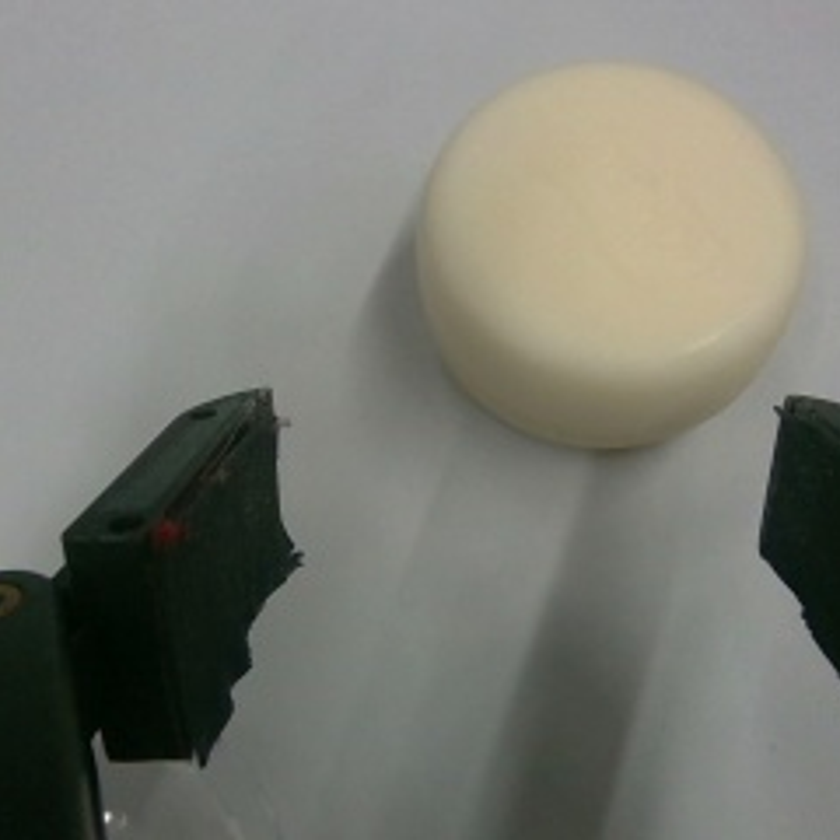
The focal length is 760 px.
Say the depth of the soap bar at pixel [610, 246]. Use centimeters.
11.9 centimeters
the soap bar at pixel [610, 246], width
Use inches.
2.4 inches
